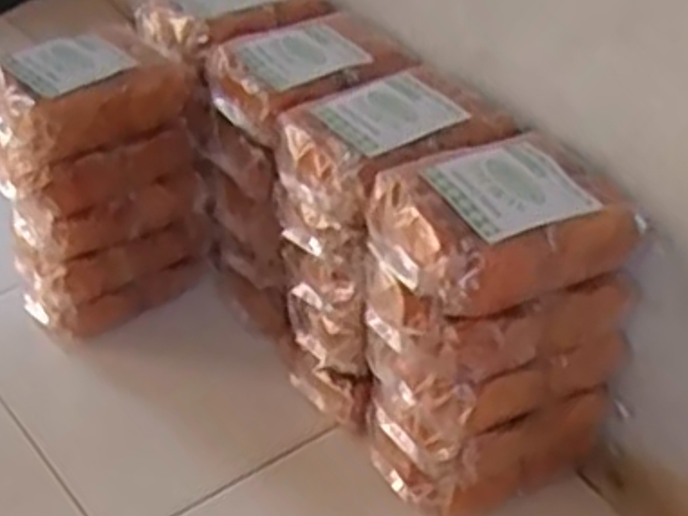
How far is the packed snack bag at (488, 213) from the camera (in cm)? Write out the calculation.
Endpoints: (379, 259), (618, 189)
Actual size ≈ 18.7 cm
Size in pixels = √((618 − 379)² + (259 − 189)²) = 249 px
Focal length ≈ 1020 px
Depth = focal length × actual size / size in pixels = 1020 × 18.7 / 249 = 76.6 cm
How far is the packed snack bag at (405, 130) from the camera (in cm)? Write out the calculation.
Endpoints: (291, 193), (466, 85)
Actual size ≈ 17.3 cm
Size in pixels = √((466 − 291)² + (193 − 85)²) = 206 px
Depth = focal length × actual size / size in pixels = 1020 × 17.3 / 206 = 85.7 cm
